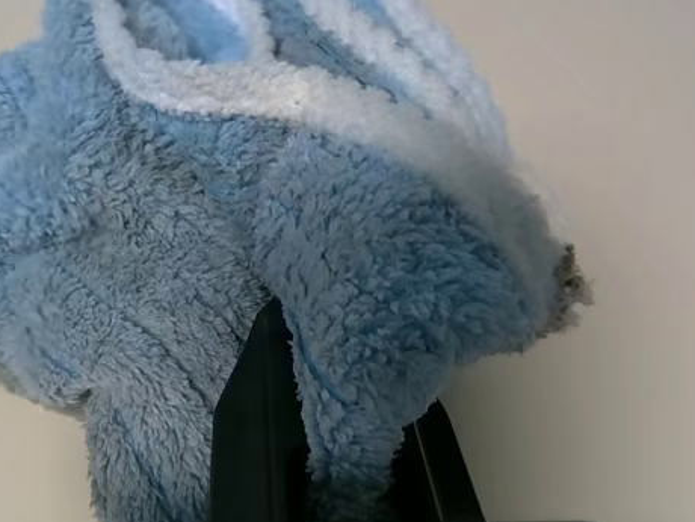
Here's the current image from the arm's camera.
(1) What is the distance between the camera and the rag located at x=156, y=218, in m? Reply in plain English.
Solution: The rag located at x=156, y=218 is at a depth of 0.12m.
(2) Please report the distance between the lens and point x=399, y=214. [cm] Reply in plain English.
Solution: Point x=399, y=214 lies at roughly 10cm from the camera.
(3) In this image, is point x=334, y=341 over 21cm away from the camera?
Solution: no
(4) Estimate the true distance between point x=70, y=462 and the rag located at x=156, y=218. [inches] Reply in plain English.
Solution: The actual distance between point x=70, y=462 and the rag located at x=156, y=218 is close to 3in.
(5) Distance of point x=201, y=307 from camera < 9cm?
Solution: no
